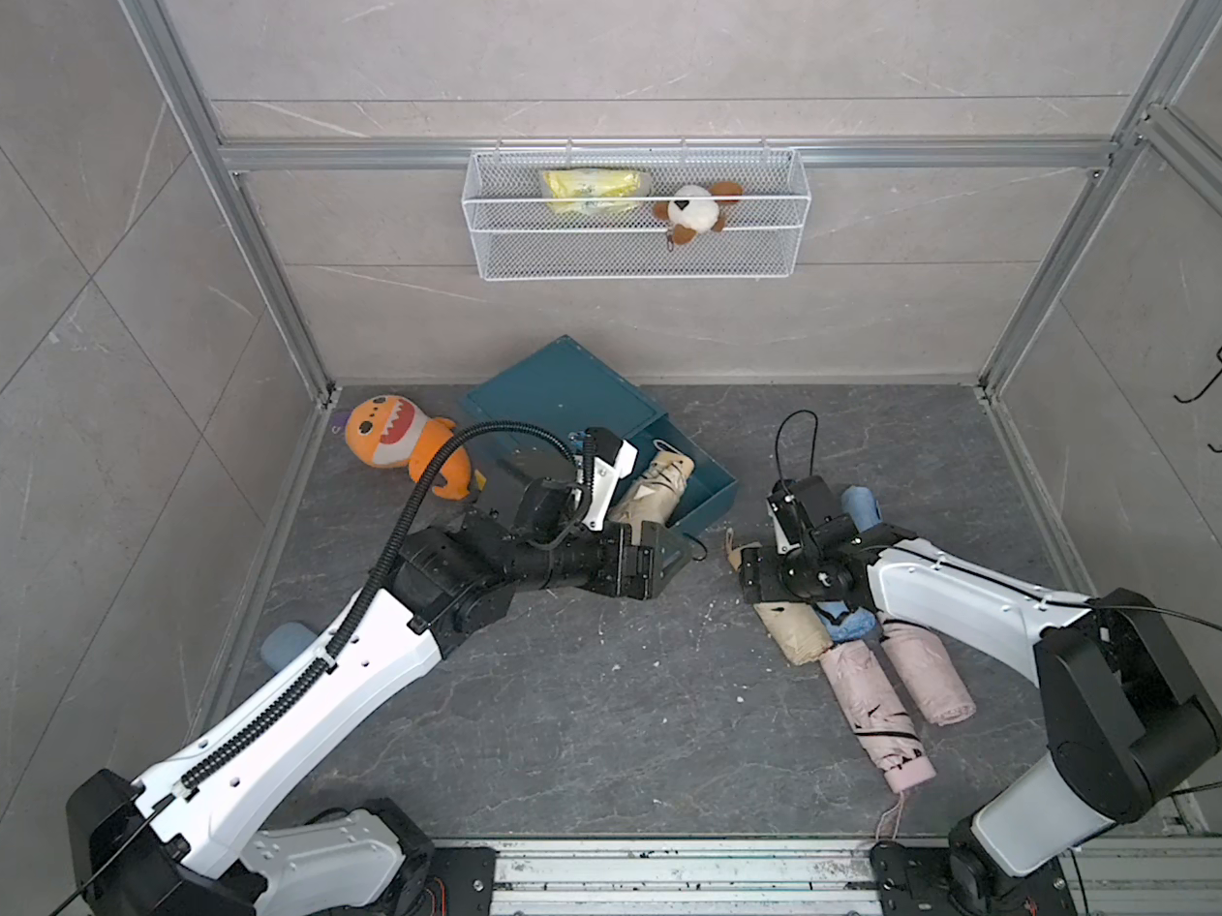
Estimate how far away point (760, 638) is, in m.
0.931
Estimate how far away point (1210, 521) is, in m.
0.837
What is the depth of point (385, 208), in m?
1.023
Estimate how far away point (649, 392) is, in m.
1.239
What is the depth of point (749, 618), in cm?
95.1
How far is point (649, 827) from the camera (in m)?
0.792
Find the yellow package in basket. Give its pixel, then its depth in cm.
(567, 189), 85.4 cm
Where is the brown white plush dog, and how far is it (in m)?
(693, 209), 0.870 m
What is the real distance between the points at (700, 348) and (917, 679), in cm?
63.1
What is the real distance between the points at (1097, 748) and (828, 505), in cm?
32.1
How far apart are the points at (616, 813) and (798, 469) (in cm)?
57.9
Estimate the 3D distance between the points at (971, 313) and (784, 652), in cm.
66.0
